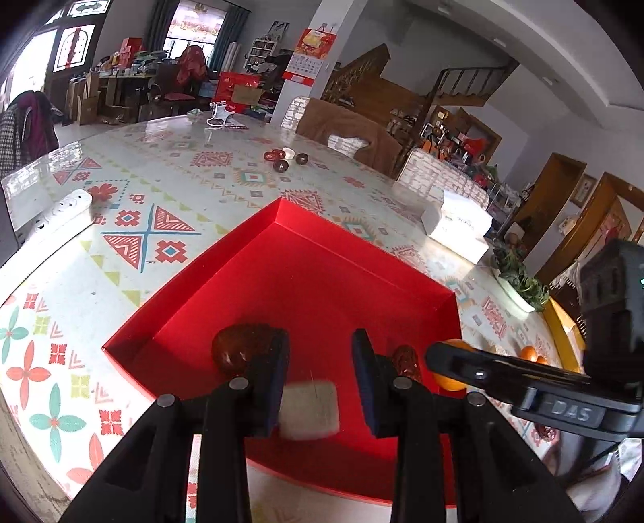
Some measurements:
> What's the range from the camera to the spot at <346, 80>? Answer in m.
About 2.879 meters
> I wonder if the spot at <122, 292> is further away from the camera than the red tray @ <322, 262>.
Nope
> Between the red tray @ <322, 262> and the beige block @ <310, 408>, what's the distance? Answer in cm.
About 16.7 centimeters
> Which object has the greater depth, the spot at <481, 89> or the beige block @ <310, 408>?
The spot at <481, 89>
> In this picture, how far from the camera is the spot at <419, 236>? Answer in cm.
About 43.2 centimeters
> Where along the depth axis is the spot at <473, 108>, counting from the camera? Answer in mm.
About 3187 millimeters
